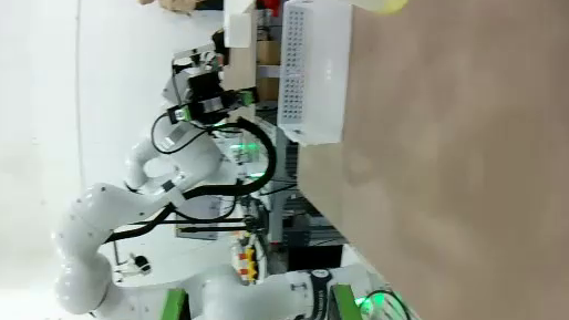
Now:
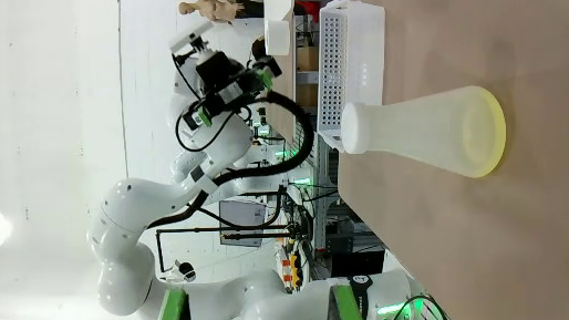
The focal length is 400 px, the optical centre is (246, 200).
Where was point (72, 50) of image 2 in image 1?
[30, 39]
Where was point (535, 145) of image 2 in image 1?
[506, 144]
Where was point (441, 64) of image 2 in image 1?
[409, 61]
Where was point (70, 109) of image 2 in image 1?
[25, 99]
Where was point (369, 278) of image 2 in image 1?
[329, 272]
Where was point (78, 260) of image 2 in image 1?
[32, 254]
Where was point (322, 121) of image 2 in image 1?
[283, 114]
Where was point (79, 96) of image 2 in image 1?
[35, 86]
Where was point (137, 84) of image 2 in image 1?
[94, 75]
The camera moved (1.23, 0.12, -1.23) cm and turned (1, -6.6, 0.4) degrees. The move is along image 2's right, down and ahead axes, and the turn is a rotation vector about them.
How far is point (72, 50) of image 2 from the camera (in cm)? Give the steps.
Same point in image 1: (30, 39)
Lens distortion: too large to triangulate
Depth ≈ 363.3 cm
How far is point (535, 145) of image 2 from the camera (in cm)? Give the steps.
Same point in image 1: (506, 144)
Lens distortion: too large to triangulate
Depth ≈ 31.6 cm
